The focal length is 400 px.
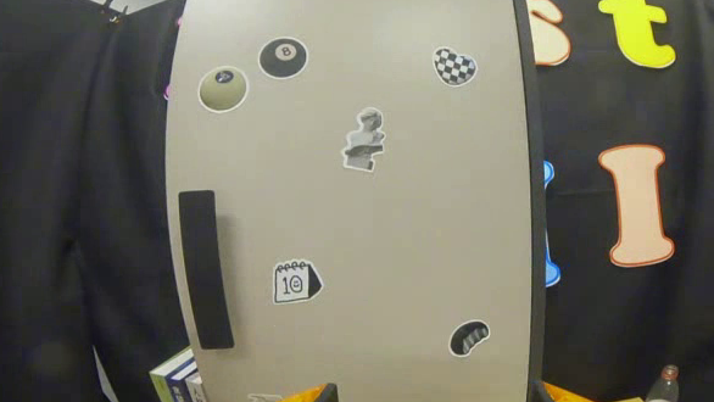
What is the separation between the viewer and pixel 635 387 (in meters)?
0.709

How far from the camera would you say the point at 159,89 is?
839mm

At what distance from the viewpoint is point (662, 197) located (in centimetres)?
73.1

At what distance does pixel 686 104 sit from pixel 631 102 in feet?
0.560

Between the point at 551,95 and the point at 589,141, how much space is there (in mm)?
151

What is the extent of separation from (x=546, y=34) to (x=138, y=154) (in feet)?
3.346

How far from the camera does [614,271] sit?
2.471 feet

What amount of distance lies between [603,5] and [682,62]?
27.5cm

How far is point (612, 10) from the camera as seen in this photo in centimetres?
78.2

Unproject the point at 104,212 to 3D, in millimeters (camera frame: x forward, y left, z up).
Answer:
(808, 606, -14)

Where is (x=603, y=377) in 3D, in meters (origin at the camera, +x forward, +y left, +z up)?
(0.740, -0.580, -0.490)

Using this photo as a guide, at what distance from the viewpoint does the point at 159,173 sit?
2.758 feet

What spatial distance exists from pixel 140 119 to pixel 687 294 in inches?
54.68

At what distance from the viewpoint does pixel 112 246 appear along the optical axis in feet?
2.654

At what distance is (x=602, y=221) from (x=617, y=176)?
0.127m

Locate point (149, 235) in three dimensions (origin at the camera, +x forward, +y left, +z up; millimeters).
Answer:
(846, 493, -79)

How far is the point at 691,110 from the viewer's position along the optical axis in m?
0.718

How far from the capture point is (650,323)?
0.717 meters
